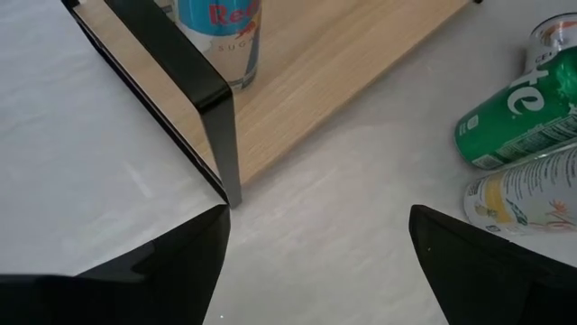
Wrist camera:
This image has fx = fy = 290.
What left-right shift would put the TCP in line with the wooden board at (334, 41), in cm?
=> 2.7 centimetres right
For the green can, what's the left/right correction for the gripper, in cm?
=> 16.7 centimetres right
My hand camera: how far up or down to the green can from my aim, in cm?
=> 0.9 centimetres up
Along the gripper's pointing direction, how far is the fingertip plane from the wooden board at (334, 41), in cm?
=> roughly 17.9 centimetres
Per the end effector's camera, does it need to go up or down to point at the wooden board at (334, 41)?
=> up
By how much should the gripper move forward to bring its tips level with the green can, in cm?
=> roughly 12.4 centimetres
